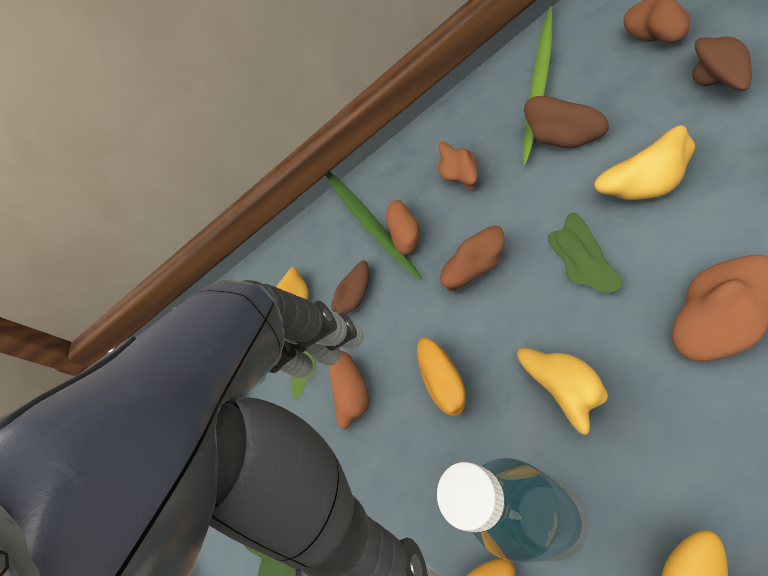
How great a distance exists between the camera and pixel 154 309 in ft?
2.809

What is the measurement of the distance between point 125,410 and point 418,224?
21.33 inches

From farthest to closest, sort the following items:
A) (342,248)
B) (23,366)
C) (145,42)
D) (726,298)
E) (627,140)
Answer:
1. (23,366)
2. (145,42)
3. (342,248)
4. (627,140)
5. (726,298)

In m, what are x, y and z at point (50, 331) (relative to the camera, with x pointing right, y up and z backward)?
(-2.033, -0.265, -2.511)

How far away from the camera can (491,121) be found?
2.095 feet

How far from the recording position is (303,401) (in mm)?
572

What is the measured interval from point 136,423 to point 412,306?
19.07 inches

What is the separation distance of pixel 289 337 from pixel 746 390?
374 millimetres

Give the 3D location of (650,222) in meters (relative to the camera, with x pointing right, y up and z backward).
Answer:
(0.281, 0.069, -0.435)

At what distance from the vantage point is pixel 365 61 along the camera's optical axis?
6.715 feet

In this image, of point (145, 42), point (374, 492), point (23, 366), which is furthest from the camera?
point (23, 366)

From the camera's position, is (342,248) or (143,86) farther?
(143,86)

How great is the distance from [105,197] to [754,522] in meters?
2.528

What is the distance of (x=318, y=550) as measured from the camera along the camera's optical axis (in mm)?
102

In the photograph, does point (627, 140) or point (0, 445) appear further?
point (627, 140)

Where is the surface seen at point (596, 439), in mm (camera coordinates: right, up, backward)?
(190, -136, -369)

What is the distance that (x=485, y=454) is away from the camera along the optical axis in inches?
16.24

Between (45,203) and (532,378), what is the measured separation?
245.6 centimetres

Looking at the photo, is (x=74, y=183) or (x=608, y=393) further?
(x=74, y=183)

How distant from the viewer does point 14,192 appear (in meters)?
1.934

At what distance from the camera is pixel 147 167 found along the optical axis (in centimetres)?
205.1

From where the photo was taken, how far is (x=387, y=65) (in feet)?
6.871

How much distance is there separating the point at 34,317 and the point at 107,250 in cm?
65.5
